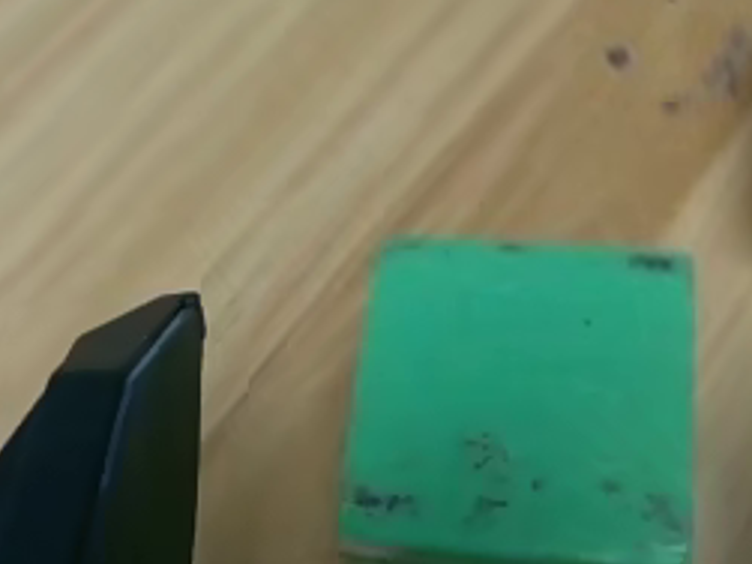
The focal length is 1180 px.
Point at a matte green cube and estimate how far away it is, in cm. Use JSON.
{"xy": [516, 496], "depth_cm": 12.2}
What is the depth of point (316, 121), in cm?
20.1
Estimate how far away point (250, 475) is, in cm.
17.3
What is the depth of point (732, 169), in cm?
18.4
